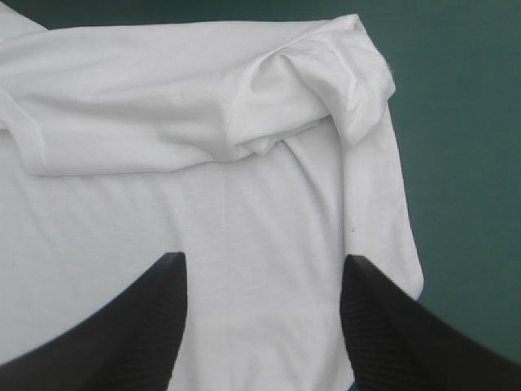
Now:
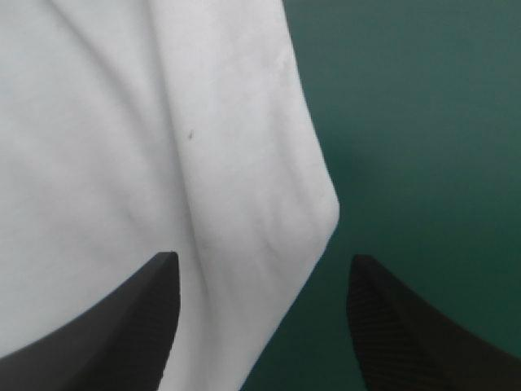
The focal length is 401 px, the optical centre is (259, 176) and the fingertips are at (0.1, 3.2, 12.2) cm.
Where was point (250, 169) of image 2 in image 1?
[378, 252]
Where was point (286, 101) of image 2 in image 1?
[400, 223]
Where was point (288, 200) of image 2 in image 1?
[397, 271]
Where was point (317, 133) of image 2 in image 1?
[415, 241]
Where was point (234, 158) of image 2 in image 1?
[372, 245]
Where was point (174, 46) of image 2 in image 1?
[351, 191]
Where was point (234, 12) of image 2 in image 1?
[380, 181]
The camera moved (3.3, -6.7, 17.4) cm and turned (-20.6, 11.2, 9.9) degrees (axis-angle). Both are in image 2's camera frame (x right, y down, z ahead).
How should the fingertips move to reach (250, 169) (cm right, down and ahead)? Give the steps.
Same point in image 1: (378, 252)
Lens distortion: small
Without the rotation = (378, 252) rotated by (20.6, -11.2, -9.9) degrees = (295, 92)
Shift in y = 92 - 169 = -77 px
Pixels from centre = 92 - 176 = -84 px
Depth = (focal length * move down - pixels from centre * move ahead) / shift = (401 * (-6.7) - (-84) * 17.4) / (-77) = (-2686.7 - (-1461.6)) / (-77) = -1225.1 / (-77) = 15.9 cm
Right of the camera = (x - centre x) * depth / focal length = (250 - 259) * 15.9 / 401 = -0.4 cm
Down from the camera = (y - centre y) * depth / focal length = (169 - 176) * 15.9 / 401 = -0.3 cm
Offset = (right, down, depth) - fingertips = (-0.4, -0.3, 15.9) - (0.1, 3.2, 12.2) = (-0.5, -3.5, 3.7) cm
Would the fingertips close on that exact spot? no
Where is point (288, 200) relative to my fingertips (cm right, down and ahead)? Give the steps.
Same point in image 1: (397, 271)
Lens distortion: small
Without the rotation = (397, 271) rotated by (20.6, -11.2, -9.9) degrees = (314, 107)
Shift in y = 107 - 200 = -93 px
Pixels from centre = 107 - 176 = -69 px
Depth = (focal length * move down - pixels from centre * move ahead) / shift = (401 * (-6.7) - (-69) * 17.4) / (-93) = (-2686.7 - (-1200.6)) / (-93) = -1486.1 / (-93) = 16.0 cm
Right of the camera = (x - centre x) * depth / focal length = (288 - 259) * 16.0 / 401 = 1.2 cm
Down from the camera = (y - centre y) * depth / focal length = (200 - 176) * 16.0 / 401 = 1.0 cm
Offset = (right, down, depth) - fingertips = (1.2, 1.0, 16.0) - (0.1, 3.2, 12.2) = (1.1, -2.2, 3.8) cm
Would the fingertips close on that exact spot? no
